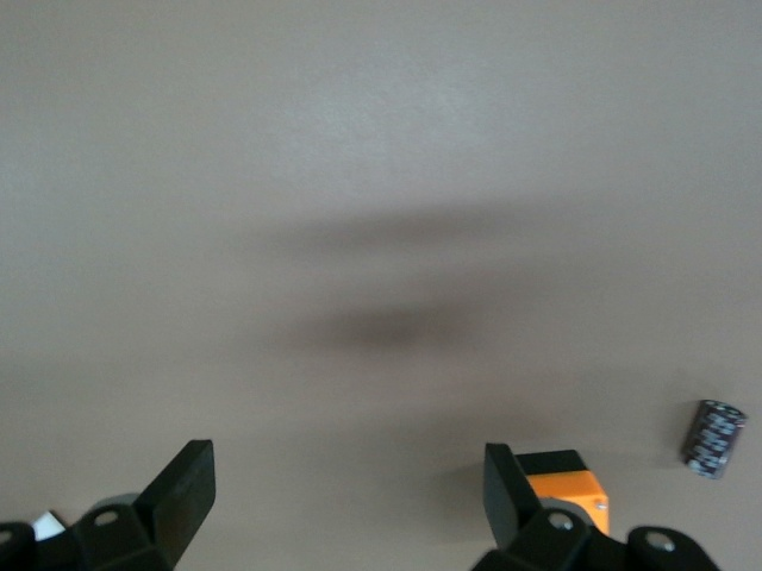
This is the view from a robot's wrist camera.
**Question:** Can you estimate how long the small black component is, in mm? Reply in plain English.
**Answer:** 66 millimeters, roughly.

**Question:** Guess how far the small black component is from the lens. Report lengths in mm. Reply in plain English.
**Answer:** Its depth is about 394 millimeters.

